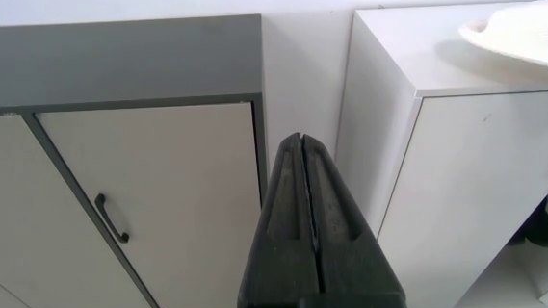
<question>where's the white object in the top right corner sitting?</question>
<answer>it's on top of the cabinet on the right.</answer>
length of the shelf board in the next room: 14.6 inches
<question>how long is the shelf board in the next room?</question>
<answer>the shelf board in the next room is 14.6 inches long.</answer>
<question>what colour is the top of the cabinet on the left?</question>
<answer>dark grey</answer>
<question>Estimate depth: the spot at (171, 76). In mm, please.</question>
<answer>The spot at (171, 76) sits about 402 millimetres away.</answer>
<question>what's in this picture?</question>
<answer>a dark gripper points toward two cabinets standing against a white wall, one with a grey frame and one all white, with a white object on top of the white one.</answer>
